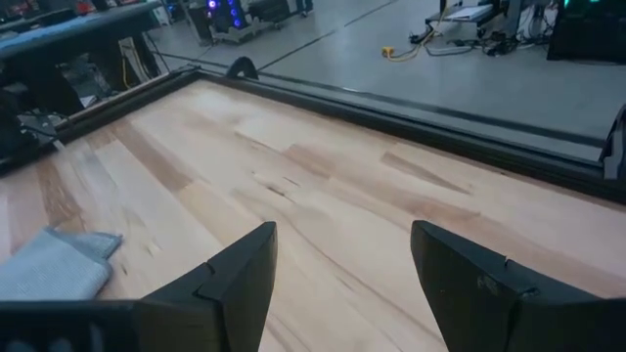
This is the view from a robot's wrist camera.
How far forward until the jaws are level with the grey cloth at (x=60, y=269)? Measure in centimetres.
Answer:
Looks like 16.1 cm.
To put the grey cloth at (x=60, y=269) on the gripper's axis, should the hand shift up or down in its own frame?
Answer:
Shift down.
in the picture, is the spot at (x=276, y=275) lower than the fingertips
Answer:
Yes.
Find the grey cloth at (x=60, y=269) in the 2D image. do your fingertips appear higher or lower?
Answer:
In the 2D image, the fingertips appear higher than the grey cloth at (x=60, y=269).
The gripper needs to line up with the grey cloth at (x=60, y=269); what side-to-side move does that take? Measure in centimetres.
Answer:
Something like 26.1 cm left.
